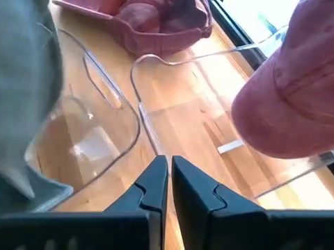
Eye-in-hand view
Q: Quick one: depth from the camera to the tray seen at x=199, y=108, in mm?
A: 348 mm
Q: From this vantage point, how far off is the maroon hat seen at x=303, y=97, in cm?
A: 25.2 cm
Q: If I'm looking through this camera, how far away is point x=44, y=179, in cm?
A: 23.4 cm
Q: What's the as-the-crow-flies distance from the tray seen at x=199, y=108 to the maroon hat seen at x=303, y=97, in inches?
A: 5.4 in
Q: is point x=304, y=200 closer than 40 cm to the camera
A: yes
